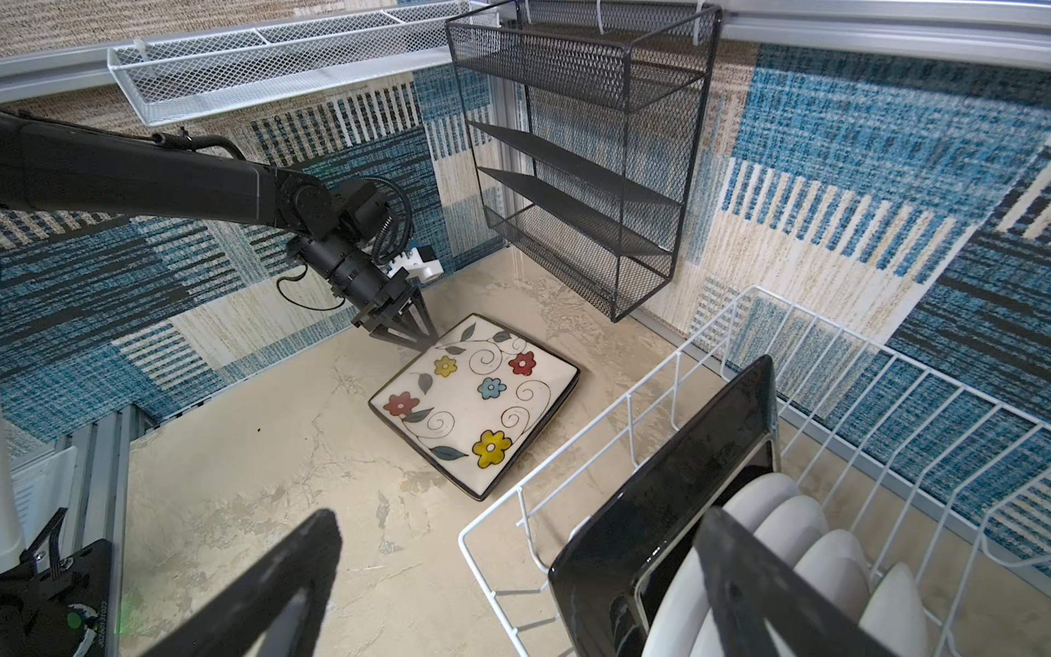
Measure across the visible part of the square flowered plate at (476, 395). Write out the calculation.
Real span ≈ 21.5 cm
Opposite edges: (422, 455), (520, 335)
Span in pixels = √((520 - 422)² + (455 - 335)²) = 155 px
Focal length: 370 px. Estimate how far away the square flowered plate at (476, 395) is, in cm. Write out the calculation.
Depth = focal length · real span / span in pixels = 370 · 21.5 / 155 = 51.3 cm
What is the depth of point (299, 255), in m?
0.438
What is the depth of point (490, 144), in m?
0.740
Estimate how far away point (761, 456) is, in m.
0.255
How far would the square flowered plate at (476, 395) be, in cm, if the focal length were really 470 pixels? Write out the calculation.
Depth = focal length · real span / span in pixels = 470 · 21.5 / 155 = 65.2 cm
